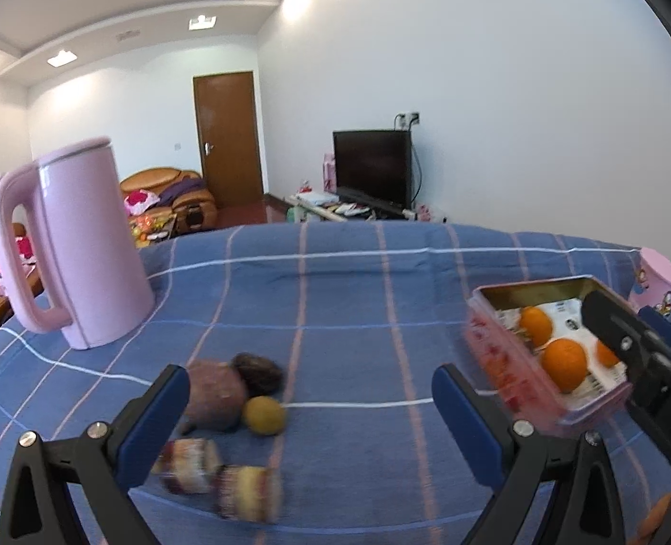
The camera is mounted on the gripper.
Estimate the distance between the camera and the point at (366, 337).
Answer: I'd say 25.6 centimeters.
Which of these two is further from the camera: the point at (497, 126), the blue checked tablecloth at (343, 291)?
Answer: The point at (497, 126) is deeper.
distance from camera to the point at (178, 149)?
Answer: About 338.0 centimeters from the camera.
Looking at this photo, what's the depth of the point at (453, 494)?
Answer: Depth: 12.1 centimeters.
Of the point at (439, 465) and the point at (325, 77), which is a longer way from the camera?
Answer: The point at (325, 77) is farther.
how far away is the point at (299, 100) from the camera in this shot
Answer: Estimated at 266.3 centimeters.
